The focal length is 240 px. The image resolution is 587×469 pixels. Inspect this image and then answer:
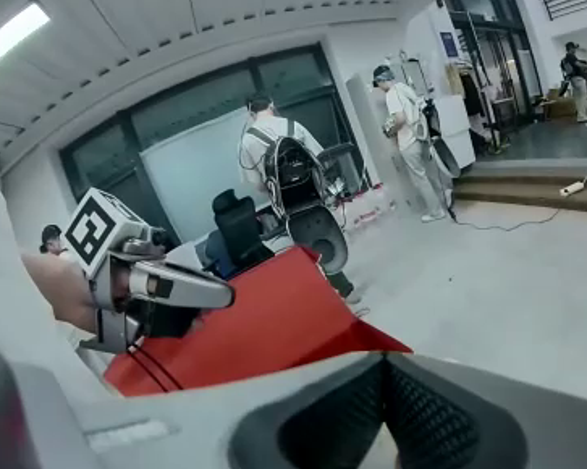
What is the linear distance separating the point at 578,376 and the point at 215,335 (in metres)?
1.272

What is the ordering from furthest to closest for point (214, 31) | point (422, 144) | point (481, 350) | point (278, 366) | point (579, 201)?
point (214, 31), point (422, 144), point (579, 201), point (481, 350), point (278, 366)

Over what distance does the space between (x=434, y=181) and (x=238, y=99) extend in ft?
8.460

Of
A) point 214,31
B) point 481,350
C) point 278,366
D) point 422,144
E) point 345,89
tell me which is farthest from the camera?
point 345,89

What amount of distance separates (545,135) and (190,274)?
4.913 meters

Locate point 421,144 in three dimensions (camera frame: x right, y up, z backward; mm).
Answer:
(1169, 887, -2049)

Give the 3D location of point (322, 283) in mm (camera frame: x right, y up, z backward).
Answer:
(64, -114, -568)

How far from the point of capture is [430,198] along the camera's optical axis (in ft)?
7.338

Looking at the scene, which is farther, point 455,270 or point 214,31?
point 214,31

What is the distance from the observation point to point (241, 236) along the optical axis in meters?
2.326

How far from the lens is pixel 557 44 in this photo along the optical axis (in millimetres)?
2688

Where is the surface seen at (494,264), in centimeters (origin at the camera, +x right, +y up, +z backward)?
(131.2, -21.0, -126.3)

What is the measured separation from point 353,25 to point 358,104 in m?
1.214

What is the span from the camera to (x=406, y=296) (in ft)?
4.975

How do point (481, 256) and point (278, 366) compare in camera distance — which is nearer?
point (278, 366)

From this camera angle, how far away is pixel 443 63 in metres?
2.623

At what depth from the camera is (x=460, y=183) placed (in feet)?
8.487

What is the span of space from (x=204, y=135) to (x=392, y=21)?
9.810ft

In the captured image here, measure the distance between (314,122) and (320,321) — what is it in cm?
318.6

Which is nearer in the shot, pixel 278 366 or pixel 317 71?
pixel 278 366

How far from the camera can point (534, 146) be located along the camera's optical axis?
2.231m

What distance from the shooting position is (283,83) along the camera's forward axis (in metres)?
3.053

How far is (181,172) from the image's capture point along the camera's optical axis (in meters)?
3.087
